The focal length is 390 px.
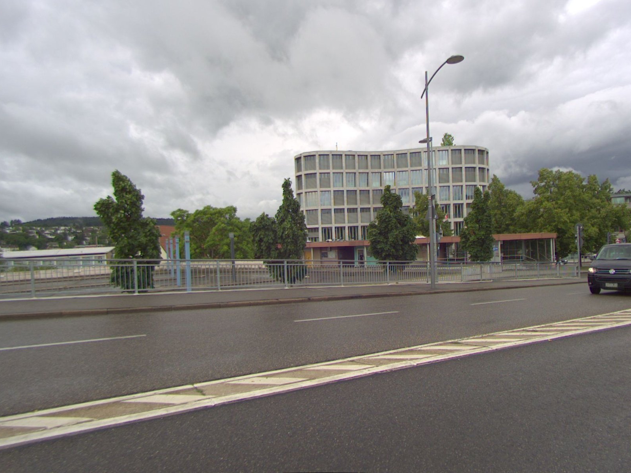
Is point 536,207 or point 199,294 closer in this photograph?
point 199,294

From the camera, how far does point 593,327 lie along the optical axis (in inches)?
269

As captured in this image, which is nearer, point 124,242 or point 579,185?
point 124,242

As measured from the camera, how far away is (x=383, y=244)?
1758 cm

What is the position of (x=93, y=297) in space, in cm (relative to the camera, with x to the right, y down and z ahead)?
(-591, 156, 1051)

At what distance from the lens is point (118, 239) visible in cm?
1217

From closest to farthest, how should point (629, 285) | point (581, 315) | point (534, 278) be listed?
point (581, 315)
point (629, 285)
point (534, 278)

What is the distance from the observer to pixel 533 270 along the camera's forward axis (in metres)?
23.3

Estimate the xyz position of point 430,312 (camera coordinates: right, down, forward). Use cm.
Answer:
(270, 173, 905)

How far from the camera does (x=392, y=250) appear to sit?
17.7m

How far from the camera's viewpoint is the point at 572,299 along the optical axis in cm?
1148

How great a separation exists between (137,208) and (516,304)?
1176cm

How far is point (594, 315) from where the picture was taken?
27.2ft

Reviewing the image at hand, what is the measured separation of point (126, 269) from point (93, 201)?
2.28m

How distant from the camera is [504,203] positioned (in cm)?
5300

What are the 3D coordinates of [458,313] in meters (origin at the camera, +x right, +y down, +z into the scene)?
(3.32, 1.72, 8.88)

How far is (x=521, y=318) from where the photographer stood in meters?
8.23

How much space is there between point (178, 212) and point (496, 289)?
47.7 m

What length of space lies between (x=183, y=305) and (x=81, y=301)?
2.44 meters

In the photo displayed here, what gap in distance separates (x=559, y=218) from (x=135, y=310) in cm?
4445

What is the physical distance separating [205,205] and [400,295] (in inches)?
1799

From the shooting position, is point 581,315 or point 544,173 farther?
point 544,173

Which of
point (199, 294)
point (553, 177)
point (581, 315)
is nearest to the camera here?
point (581, 315)
